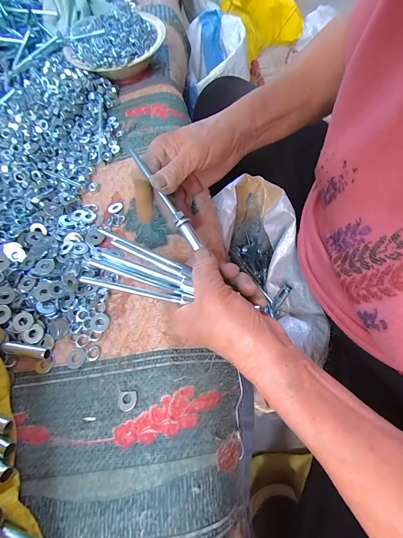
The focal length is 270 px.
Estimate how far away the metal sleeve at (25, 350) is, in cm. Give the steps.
Edge pixels: (0, 347), (50, 354)
Real size ≈ 4.8 cm
Size in pixels = √((50 − 0)² + (354 − 347)²) = 50 px
Depth = focal length × real size / size in pixels = 270 × 4.8 / 50 = 25.9 cm
